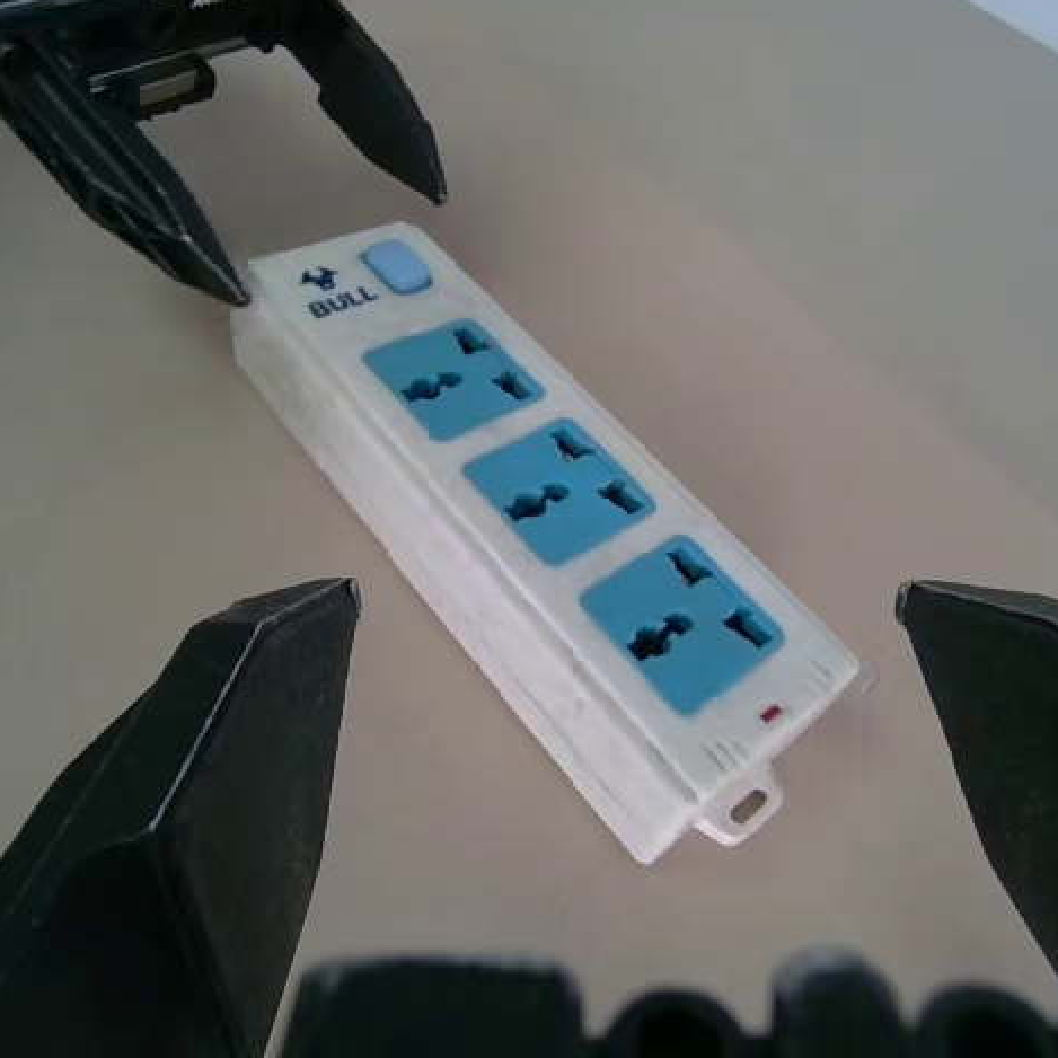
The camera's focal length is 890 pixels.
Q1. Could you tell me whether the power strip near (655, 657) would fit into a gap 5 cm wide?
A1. No

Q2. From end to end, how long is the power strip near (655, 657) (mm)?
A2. The estimate for the length of the power strip near (655, 657) is 187 mm.

